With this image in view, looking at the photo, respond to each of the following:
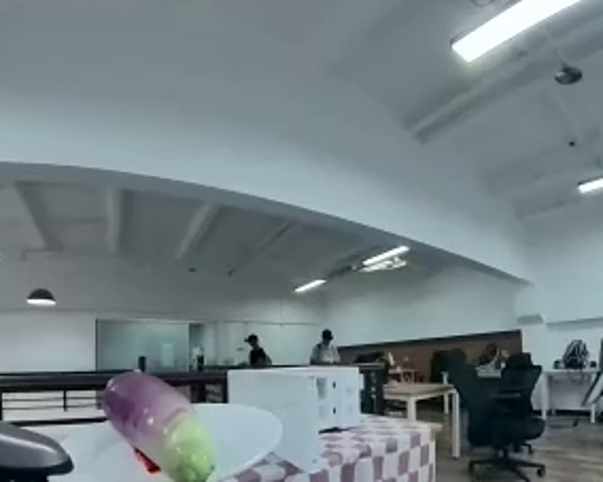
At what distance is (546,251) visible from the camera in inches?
175.29

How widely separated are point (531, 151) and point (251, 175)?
11.711 feet

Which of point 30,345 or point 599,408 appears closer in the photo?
point 599,408

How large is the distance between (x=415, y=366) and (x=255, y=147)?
4958 mm

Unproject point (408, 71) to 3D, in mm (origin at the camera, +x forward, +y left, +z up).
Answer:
(3055, -988, 1673)

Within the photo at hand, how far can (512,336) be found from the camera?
4.59 m

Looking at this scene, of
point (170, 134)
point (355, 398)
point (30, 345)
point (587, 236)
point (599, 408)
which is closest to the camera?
point (355, 398)

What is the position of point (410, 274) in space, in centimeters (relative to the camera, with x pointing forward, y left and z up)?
(609.8, -212.0, -59.2)

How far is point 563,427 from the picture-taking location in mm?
2885

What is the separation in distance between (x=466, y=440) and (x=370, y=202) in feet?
9.35

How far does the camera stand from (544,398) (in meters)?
3.65

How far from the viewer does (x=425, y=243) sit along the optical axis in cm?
318.4

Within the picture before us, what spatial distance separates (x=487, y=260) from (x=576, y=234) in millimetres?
1814

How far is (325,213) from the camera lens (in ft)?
8.47

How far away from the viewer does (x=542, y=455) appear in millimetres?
2142

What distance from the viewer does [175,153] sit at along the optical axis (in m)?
2.10

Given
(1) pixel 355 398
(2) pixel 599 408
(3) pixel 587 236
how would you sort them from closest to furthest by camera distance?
(1) pixel 355 398
(2) pixel 599 408
(3) pixel 587 236

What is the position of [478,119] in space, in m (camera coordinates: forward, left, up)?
(3.423, -1.911, 1.437)

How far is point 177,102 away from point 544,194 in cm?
483.9

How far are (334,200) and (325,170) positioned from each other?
27.4 centimetres

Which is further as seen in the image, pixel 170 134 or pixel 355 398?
pixel 170 134

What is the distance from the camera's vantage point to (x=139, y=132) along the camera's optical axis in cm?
202.9

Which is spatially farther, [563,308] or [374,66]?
[563,308]
